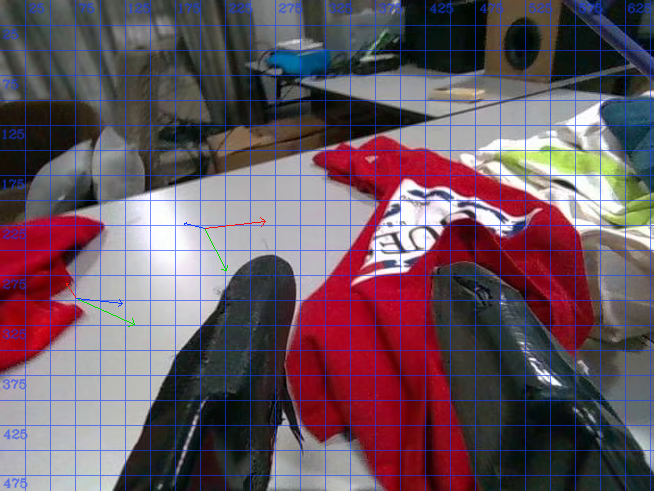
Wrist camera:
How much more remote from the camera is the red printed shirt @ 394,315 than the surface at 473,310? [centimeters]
18.6cm
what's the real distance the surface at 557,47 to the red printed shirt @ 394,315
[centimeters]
91.5cm
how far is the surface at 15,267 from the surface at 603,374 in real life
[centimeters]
49.1cm
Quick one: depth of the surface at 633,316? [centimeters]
26.4cm
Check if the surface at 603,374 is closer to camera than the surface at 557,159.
Yes
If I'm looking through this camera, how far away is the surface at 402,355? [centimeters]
24.2cm
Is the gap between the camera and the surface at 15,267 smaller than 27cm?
No
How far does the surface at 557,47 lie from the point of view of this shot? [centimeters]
89.9cm
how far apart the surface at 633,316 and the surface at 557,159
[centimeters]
24.7cm
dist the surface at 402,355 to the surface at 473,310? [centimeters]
17.5cm
